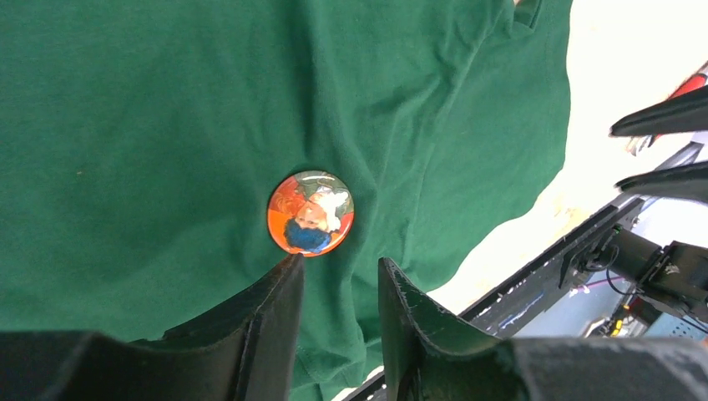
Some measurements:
Relative to the gripper, the round orange picture brooch is on the left.
Which way the round orange picture brooch moves to reach the garment near <178, 100>, left or right in the image: left.
The way the garment near <178, 100> must go, vertically in the frame, to land at the round orange picture brooch is down.
